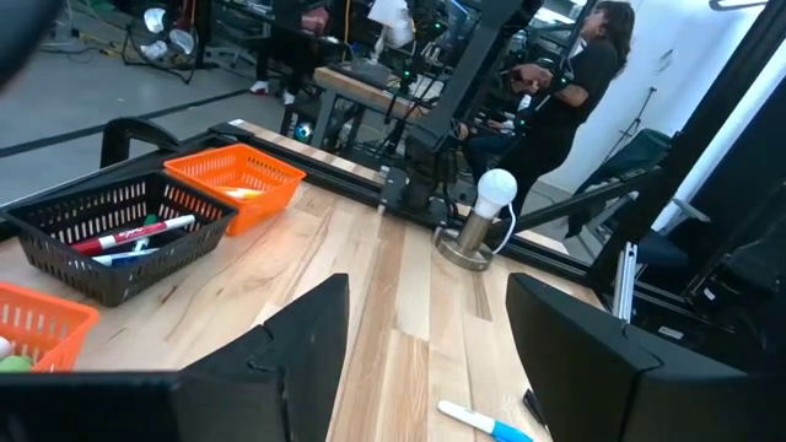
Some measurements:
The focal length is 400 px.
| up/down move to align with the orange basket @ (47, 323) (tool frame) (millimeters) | 91 down |
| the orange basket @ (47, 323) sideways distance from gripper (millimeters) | 236 to the left |
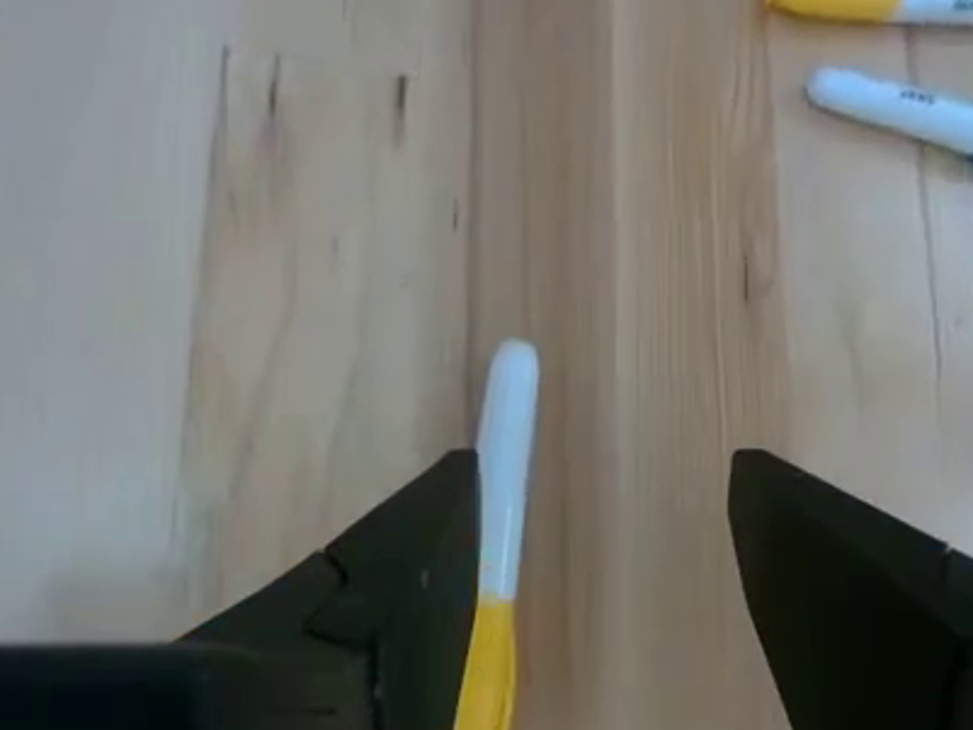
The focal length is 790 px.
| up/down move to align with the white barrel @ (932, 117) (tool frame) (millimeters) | 44 up |
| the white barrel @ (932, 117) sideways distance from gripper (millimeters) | 92 to the right |
